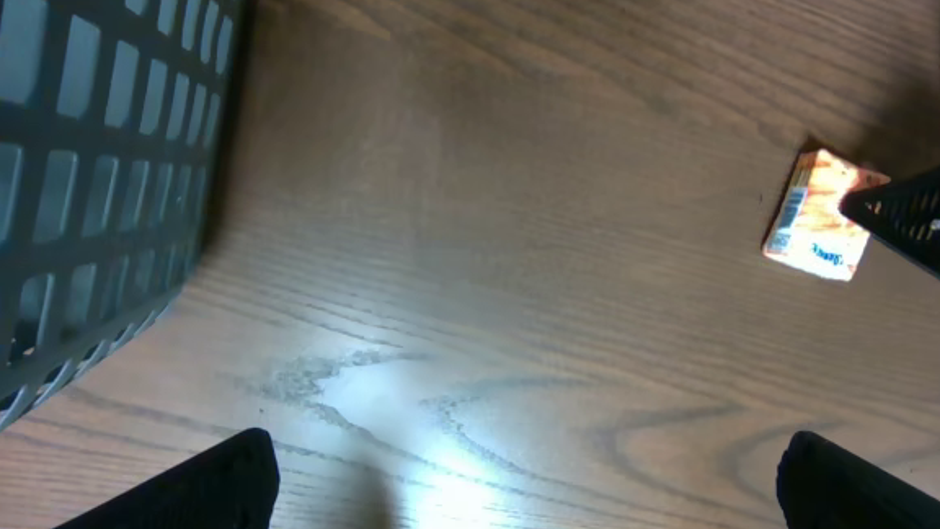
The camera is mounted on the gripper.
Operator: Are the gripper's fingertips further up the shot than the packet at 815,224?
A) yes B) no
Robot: B
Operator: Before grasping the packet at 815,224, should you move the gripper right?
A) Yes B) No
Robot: A
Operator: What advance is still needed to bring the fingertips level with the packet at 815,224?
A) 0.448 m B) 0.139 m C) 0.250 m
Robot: C
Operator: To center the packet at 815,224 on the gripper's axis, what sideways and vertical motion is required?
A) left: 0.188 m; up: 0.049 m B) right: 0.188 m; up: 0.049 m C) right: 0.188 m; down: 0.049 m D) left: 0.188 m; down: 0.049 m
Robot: C
